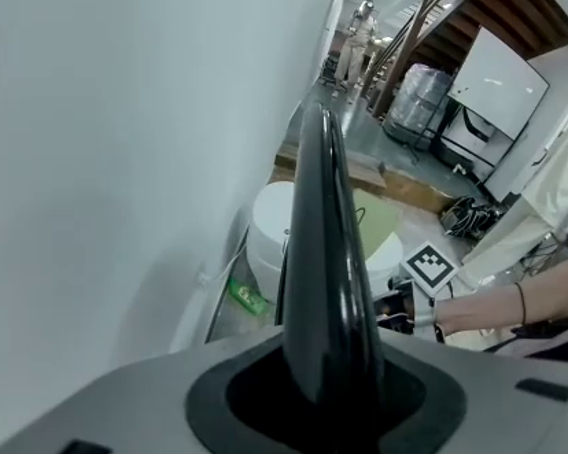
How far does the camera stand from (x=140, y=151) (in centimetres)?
26.4

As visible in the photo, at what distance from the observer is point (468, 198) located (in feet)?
5.062

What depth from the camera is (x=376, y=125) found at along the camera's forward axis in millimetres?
2720

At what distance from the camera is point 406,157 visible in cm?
208.4

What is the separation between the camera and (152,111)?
0.257m

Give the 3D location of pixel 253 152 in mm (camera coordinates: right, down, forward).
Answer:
(-143, -328, 898)

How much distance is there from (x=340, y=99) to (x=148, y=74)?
4.033 m

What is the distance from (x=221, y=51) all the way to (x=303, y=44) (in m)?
1.234

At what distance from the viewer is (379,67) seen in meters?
3.569

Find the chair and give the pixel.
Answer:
(329,265)

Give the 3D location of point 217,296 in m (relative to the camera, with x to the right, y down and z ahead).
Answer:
(-0.299, 0.308, 0.899)

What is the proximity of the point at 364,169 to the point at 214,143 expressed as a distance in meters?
1.646

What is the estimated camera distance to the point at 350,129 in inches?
90.54

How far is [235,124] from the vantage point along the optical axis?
581 mm

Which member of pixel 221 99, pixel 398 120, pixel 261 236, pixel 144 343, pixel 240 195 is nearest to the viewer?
pixel 144 343

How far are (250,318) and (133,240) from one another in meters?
0.799

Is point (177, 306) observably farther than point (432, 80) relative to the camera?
No

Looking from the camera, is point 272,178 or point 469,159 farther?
point 469,159
